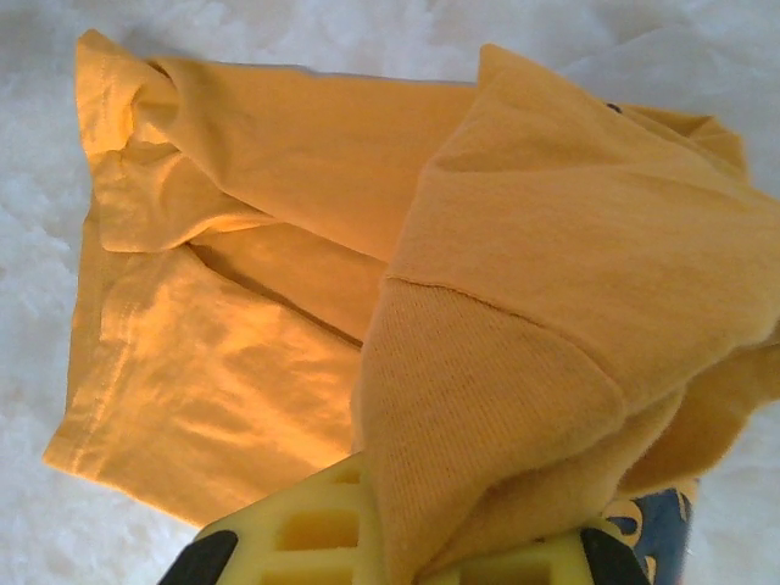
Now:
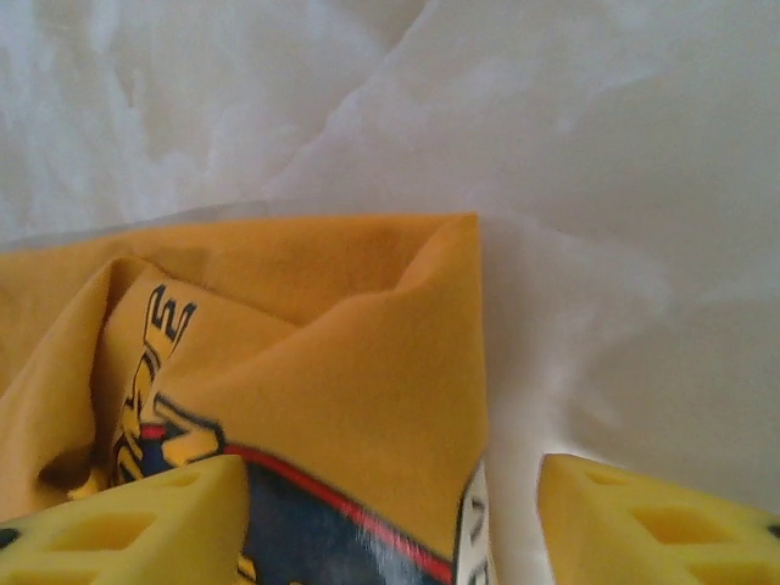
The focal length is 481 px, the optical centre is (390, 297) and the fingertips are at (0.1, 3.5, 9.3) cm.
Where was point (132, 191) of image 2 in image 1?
[401, 58]
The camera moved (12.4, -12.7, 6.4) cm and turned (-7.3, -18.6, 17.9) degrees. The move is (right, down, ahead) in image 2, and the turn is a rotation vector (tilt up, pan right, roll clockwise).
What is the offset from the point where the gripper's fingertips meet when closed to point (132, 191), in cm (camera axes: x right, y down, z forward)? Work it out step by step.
Same point in image 1: (401, 58)
Lens distortion: small
Without the rotation = (401, 58) rotated by (7.3, 18.6, -17.9) degrees = (473, -51)
Disparity in x = 473 - 132 = 341 px
Pixels from centre = 473 - 390 = 83 px
Depth = (focal length · move right - pixels from centre · move ahead) / disparity = (481 · 12.4 - 83 · 6.4) / 341 = (5964.4 - 531.2) / 341 = 5433.2 / 341 = 15.9 cm
Right of the camera = (x - centre x) · depth / focal length = (132 - 390) · 15.9 / 481 = -8.5 cm
Down from the camera = (y - centre y) · depth / focal length = (191 - 297) · 15.9 / 481 = -3.5 cm
From the fingertips = (right, down, depth) - fingertips = (-8.5, -3.5, 15.9) - (0.1, 3.5, 9.3) = (-8.6, -7.0, 6.6) cm
If I closed now, would that point be between the fingertips? no
